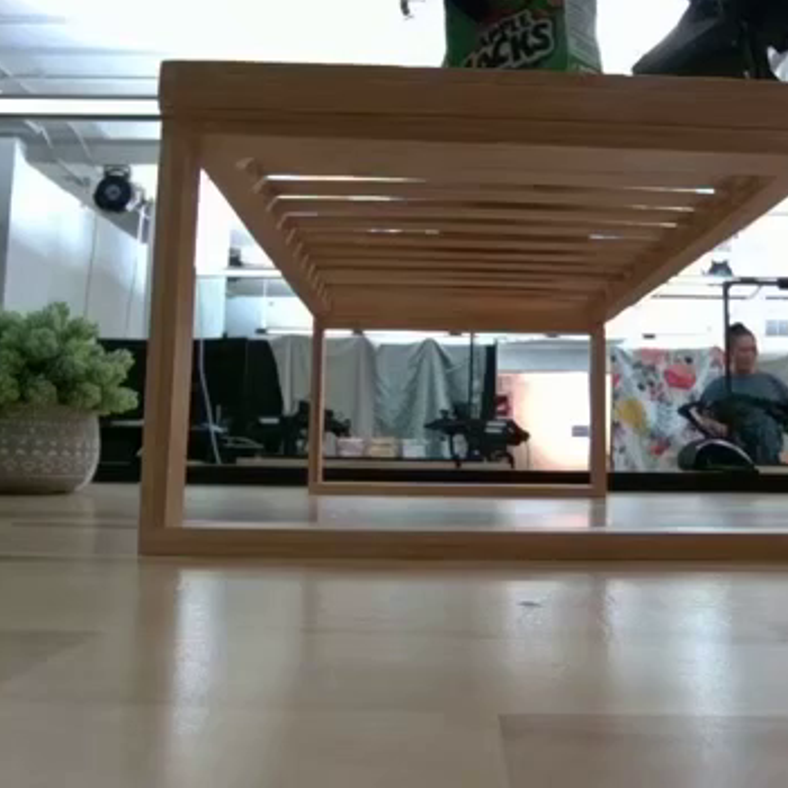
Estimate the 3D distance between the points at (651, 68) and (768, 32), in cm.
8.8
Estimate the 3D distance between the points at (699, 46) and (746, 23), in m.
0.044
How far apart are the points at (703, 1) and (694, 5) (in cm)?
0.6
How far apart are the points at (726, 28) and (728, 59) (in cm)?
2.6
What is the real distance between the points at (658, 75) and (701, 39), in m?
0.039
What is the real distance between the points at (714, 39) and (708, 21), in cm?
1.3
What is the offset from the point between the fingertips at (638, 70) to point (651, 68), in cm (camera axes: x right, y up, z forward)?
0.8, -0.2, -0.9
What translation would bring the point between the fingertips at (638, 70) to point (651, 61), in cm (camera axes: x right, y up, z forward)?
0.6, 0.1, -1.4
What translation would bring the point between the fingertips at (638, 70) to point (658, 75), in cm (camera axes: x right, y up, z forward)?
1.4, -0.6, -0.5
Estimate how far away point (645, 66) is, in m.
0.545
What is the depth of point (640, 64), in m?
0.549
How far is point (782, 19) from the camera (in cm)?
50.8
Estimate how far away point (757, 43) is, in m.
0.539
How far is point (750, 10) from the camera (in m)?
0.507
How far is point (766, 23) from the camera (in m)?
0.546
